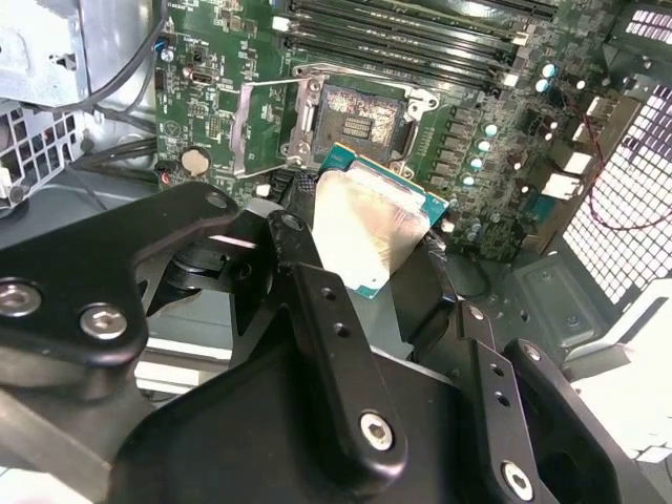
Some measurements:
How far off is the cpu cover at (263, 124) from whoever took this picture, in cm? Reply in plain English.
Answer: The range from the camera to the cpu cover at (263, 124) is 30.0 centimetres.
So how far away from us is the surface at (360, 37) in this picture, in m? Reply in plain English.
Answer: Along the camera's viewing axis, the surface at (360, 37) is 0.263 metres out.
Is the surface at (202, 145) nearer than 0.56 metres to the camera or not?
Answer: Yes.
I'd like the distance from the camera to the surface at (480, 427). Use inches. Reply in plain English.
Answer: The surface at (480, 427) appears at a camera distance of 2.9 inches.
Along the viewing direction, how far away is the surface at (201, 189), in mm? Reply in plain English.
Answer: In this image, the depth of the surface at (201, 189) is roughly 105 millimetres.
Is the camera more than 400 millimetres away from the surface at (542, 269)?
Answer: No.
